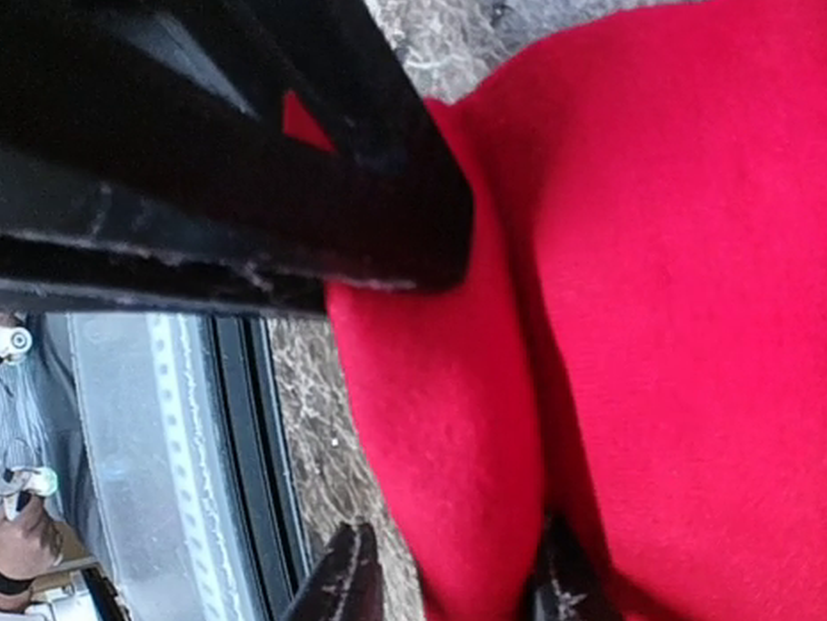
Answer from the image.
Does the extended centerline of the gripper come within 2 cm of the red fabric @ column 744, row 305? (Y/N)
N
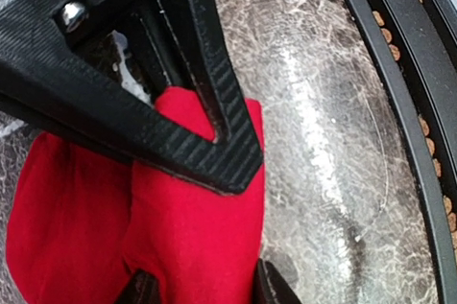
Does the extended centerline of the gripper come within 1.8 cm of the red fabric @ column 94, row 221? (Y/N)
N
